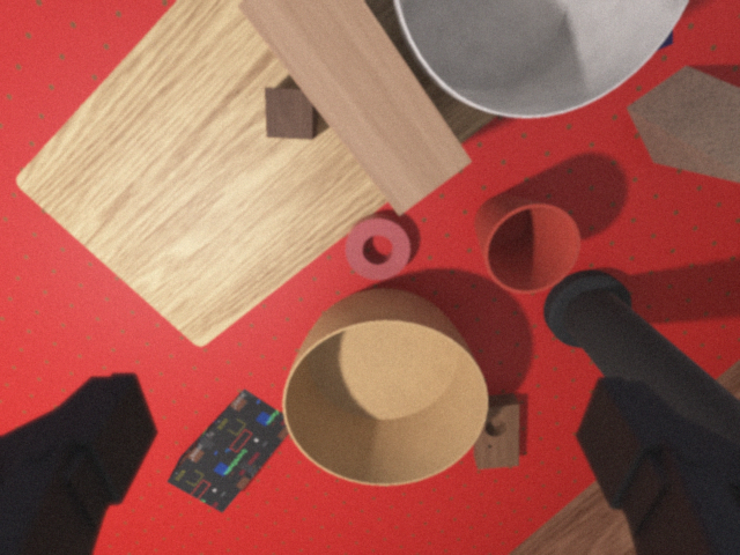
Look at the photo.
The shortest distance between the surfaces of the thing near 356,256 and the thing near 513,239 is 67 mm.
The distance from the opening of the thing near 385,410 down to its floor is 91 mm.
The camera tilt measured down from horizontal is 67 deg.
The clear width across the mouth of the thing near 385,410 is 201 mm.
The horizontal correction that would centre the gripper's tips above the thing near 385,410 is 233 mm.
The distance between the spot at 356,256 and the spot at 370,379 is 169 mm.
